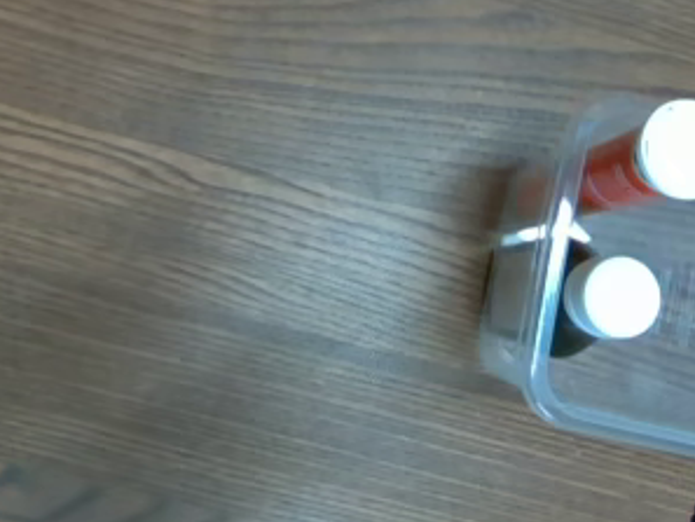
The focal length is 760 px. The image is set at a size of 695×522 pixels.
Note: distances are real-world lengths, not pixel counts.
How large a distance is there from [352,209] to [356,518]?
5.90 inches

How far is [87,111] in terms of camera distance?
0.36 m

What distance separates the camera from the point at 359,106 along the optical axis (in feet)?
1.26

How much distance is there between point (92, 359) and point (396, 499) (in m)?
0.16

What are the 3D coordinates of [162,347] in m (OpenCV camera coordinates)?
(-0.088, 0.041, 0.364)

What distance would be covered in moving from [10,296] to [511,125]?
0.859 feet

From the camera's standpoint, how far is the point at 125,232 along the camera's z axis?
0.36 meters

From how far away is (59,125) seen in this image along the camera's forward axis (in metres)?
0.36

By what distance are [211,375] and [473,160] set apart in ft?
0.56

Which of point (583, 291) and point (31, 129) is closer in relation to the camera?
point (583, 291)

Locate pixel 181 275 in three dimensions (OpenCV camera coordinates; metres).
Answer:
(-0.080, 0.006, 0.367)

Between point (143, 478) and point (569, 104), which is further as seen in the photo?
point (569, 104)

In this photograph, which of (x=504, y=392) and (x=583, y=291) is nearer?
(x=583, y=291)

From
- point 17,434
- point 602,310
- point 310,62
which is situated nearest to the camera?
point 602,310

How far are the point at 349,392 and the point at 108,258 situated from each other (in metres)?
0.13

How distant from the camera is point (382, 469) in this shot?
0.38m

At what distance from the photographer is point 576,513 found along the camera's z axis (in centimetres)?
39.3

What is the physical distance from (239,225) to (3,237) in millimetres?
111

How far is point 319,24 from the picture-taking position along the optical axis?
38.2cm

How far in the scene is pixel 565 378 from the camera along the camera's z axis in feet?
1.29

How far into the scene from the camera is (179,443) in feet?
1.19

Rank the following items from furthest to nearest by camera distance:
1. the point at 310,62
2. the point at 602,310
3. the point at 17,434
the point at 310,62 → the point at 17,434 → the point at 602,310

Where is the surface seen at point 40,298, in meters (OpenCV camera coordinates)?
(-0.144, 0.017, 0.356)
